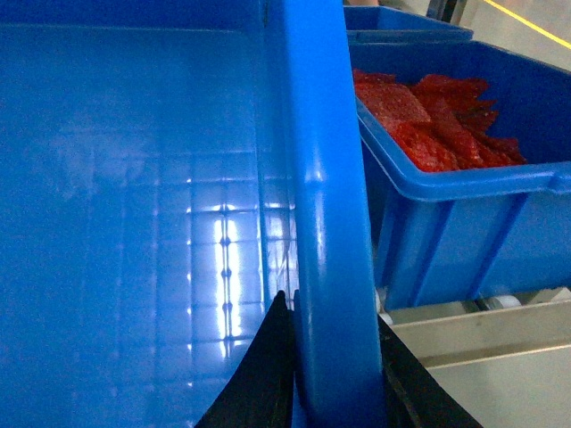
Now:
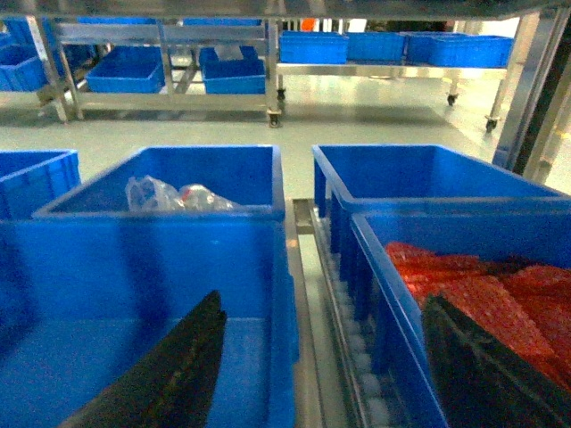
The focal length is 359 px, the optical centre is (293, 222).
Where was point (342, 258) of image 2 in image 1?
hidden
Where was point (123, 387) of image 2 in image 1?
on the gripper
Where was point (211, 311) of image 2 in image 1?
on the gripper
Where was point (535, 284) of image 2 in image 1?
[430, 86]
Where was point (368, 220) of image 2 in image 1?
hidden
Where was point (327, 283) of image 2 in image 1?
hidden
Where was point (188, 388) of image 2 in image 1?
on the gripper
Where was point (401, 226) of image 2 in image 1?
hidden
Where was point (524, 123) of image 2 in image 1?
out of view
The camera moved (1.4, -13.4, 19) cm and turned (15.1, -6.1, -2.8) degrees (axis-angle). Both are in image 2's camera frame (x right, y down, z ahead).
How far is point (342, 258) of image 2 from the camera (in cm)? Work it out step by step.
Match in image 1: hidden, so can't triangulate
Depth ~ 59.4 cm
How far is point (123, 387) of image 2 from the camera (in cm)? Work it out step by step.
Match in image 1: it moves with the camera, so can't triangulate
Depth ~ 6.6 cm
